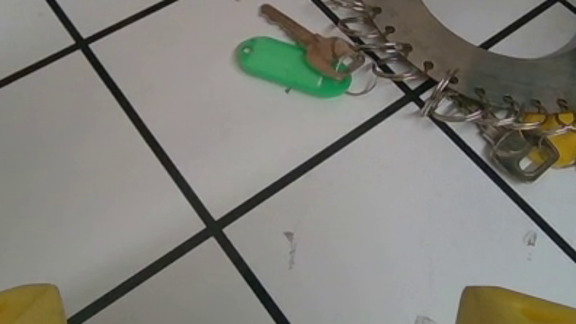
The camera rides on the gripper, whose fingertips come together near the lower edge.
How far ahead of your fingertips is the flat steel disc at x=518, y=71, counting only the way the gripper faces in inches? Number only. 6.2
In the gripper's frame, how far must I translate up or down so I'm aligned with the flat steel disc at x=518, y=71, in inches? 1.0 down
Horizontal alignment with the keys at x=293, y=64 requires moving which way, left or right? right
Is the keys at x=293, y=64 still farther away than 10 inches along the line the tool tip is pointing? No
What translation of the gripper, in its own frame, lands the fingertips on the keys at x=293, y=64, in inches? 0.6 right, 0.8 down, 6.1 forward
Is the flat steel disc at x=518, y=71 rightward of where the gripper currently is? Yes
